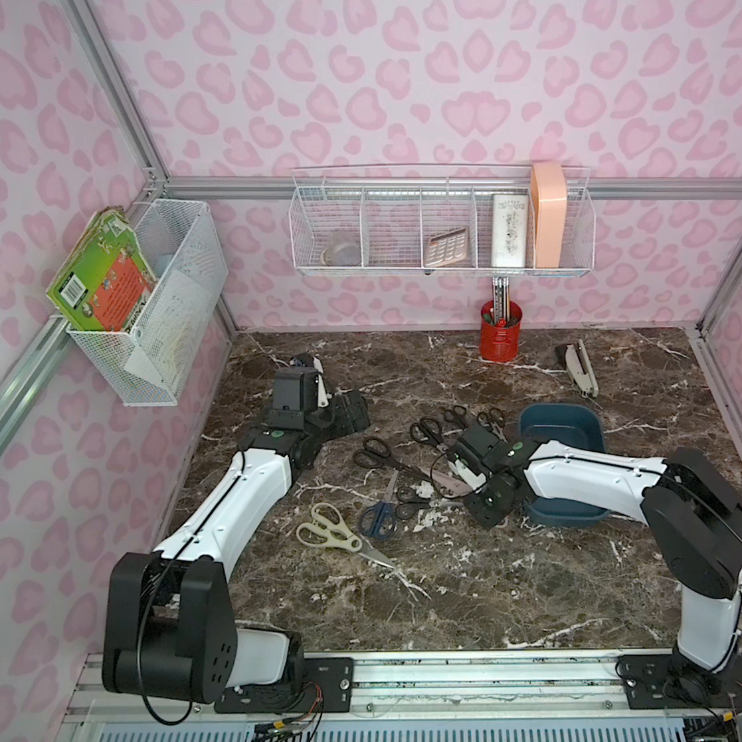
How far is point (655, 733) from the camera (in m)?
0.711
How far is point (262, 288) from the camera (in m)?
1.186
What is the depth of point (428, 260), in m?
0.941
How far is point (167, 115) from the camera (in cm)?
88.0
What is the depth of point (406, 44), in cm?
81.1
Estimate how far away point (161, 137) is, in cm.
90.8
